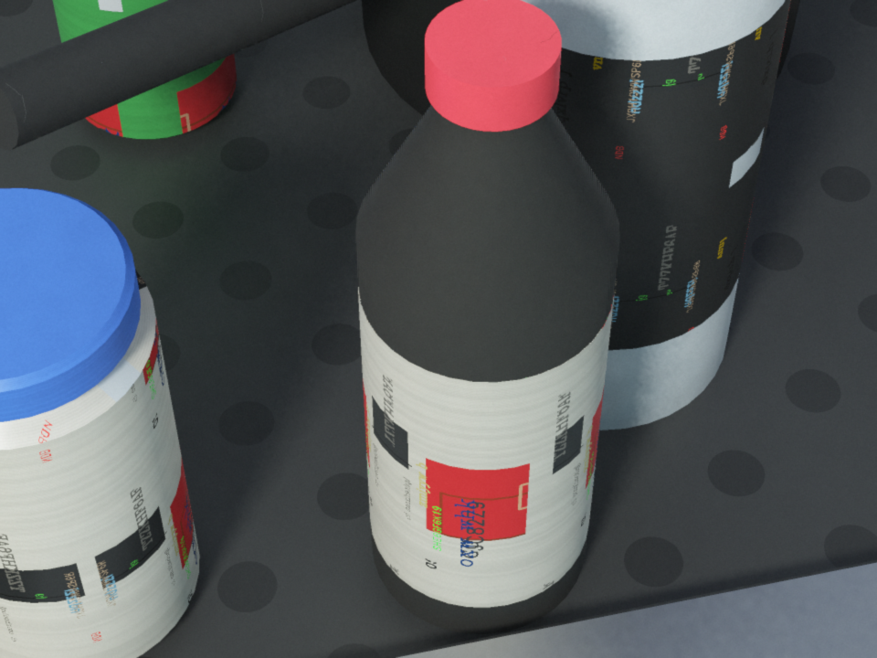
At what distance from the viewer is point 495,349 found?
1.420 feet

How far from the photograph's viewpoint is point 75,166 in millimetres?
656

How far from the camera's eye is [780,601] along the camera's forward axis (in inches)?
20.71

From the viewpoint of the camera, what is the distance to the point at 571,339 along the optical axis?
44.1 cm

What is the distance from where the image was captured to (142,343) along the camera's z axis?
45.3 cm

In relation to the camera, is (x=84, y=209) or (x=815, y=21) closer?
(x=84, y=209)

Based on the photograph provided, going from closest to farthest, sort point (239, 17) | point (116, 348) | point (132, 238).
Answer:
1. point (116, 348)
2. point (239, 17)
3. point (132, 238)

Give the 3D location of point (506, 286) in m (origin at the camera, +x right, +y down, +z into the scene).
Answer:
(0.016, -0.010, 0.423)

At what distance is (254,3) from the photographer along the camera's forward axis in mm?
551

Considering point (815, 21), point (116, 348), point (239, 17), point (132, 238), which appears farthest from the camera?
point (815, 21)

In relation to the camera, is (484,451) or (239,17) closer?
(484,451)

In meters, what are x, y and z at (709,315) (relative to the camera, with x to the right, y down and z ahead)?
(0.082, -0.004, 0.557)

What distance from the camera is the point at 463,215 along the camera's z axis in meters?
0.42

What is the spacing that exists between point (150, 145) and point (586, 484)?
0.24 m

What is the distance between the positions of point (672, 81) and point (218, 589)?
20.2cm

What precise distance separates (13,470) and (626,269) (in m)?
0.18

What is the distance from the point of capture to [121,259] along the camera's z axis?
0.45 m

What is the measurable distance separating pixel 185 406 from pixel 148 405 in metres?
0.13

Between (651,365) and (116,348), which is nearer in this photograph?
(116,348)

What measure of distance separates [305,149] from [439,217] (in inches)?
9.84

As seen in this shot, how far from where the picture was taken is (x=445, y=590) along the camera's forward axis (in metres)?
0.52

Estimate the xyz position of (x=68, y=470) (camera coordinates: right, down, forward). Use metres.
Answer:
(-0.090, 0.034, 0.447)

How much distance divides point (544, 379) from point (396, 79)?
0.835 feet
